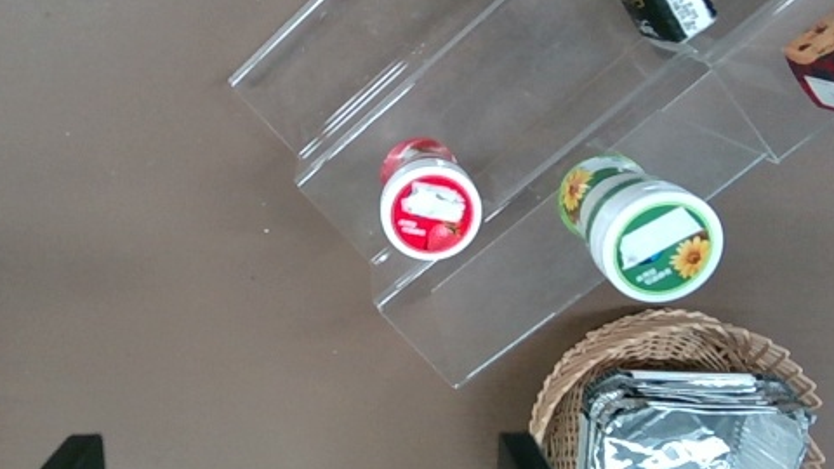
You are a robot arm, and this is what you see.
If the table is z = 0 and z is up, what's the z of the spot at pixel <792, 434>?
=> It's 2.7 in up.
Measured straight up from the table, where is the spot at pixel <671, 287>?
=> It's 9.1 in up.
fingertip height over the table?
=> The drop is 15.2 in.
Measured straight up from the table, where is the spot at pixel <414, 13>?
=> Its height is 0.0 in.
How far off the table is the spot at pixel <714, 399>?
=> It's 2.8 in up.
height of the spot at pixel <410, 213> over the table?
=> Its height is 6.6 in.
